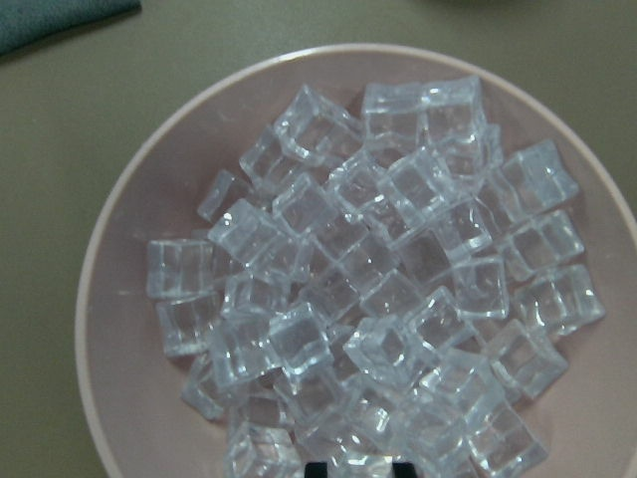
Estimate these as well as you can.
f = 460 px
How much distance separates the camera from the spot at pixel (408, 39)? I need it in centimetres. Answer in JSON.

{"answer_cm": 30}

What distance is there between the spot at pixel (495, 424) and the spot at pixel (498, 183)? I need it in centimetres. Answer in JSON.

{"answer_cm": 10}

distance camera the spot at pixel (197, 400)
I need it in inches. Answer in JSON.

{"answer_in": 8}

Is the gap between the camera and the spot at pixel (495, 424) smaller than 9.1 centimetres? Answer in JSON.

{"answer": false}

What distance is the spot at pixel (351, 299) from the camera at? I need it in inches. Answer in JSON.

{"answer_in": 8}

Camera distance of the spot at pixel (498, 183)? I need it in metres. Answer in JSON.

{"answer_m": 0.19}

